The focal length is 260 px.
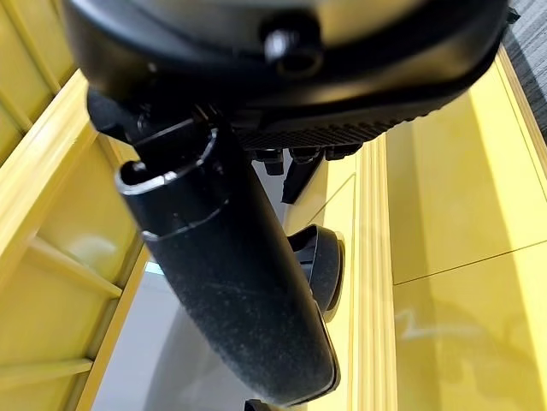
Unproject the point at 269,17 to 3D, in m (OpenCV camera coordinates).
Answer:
(-0.001, -0.034, 0.045)

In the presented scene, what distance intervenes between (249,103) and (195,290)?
4.7 cm

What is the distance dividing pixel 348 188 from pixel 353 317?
19.6cm

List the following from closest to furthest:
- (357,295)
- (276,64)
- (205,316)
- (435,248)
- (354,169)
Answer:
1. (276,64)
2. (205,316)
3. (357,295)
4. (354,169)
5. (435,248)

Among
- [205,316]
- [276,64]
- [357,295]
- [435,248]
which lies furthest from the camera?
[435,248]

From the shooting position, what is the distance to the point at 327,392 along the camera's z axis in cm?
9.1

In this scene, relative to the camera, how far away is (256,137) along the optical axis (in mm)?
69

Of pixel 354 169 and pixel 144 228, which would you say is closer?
pixel 144 228

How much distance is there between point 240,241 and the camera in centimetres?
6.3

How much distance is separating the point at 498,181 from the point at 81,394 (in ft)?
2.858

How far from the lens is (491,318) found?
504mm

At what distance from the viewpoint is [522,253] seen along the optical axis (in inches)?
19.38

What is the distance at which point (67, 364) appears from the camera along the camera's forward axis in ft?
1.136

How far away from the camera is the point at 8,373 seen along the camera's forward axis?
10.10 inches

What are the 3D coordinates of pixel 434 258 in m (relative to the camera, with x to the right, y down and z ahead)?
(0.408, 0.115, 0.662)

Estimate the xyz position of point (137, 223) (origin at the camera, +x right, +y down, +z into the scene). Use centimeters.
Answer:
(-3.2, 0.2, 6.0)

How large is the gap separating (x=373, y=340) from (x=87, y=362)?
16.04 inches

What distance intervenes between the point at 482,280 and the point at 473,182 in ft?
0.770

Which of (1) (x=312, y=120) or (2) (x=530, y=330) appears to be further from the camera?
(2) (x=530, y=330)

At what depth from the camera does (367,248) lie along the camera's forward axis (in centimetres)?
35.5

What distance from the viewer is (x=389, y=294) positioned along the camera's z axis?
1.097 feet

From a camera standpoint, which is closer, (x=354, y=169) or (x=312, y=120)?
(x=312, y=120)

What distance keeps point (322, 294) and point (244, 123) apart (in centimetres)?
32.6
